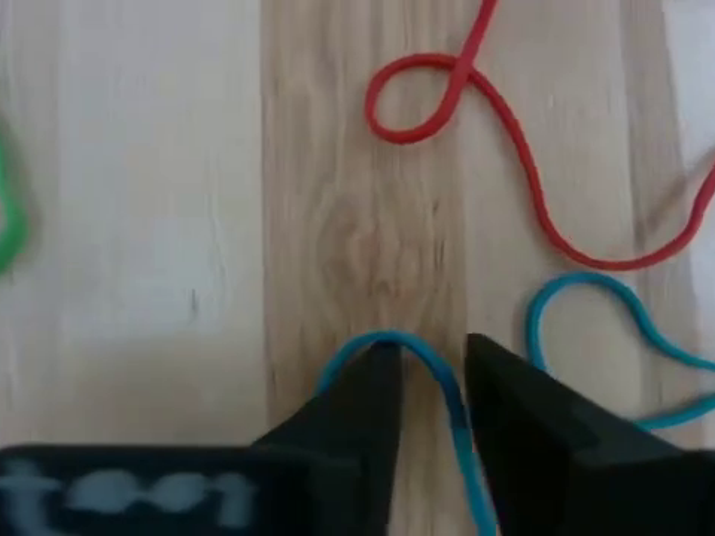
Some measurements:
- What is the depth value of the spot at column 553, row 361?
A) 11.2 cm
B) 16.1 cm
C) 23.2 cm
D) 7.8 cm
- A) 11.2 cm
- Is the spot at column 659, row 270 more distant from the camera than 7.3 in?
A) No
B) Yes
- A) No
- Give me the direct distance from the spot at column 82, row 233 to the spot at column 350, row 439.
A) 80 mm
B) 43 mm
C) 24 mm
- A) 80 mm
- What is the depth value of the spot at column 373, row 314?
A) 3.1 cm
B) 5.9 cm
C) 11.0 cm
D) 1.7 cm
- C) 11.0 cm
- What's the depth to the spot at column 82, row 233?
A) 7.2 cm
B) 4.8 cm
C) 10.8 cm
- C) 10.8 cm
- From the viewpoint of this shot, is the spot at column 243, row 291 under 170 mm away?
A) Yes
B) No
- A) Yes
